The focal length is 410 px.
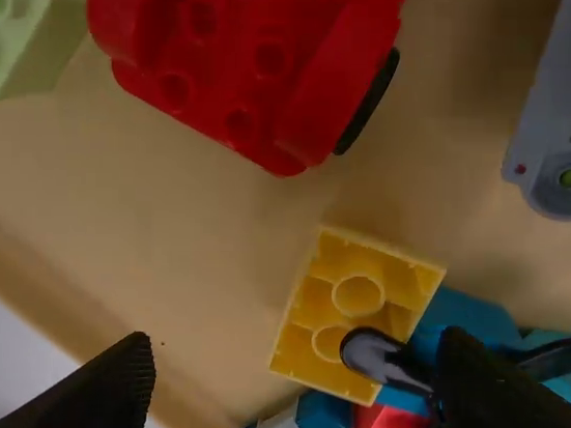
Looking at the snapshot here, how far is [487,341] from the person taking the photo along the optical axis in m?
0.10

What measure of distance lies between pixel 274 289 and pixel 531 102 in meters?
0.09

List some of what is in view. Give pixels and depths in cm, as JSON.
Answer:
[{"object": "upturned yellow block", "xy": [306, 331], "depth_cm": 11.5}]

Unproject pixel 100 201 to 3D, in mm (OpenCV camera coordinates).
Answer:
(-59, -4, 131)

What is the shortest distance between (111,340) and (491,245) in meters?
0.13

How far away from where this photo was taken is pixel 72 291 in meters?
0.15

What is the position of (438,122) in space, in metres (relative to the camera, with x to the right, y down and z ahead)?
(0.040, -0.024, 0.105)

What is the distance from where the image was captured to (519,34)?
0.307 feet

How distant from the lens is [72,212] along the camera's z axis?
13.4 centimetres

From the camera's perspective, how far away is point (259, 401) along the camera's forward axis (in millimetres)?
155

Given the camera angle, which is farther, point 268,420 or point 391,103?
point 268,420

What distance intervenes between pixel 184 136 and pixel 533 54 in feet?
0.30

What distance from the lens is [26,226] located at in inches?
5.49

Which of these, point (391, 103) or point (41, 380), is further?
point (41, 380)

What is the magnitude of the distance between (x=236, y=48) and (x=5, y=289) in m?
0.12

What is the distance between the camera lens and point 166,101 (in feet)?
0.30

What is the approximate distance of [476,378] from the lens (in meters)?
0.07

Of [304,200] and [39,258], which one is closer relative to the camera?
[304,200]
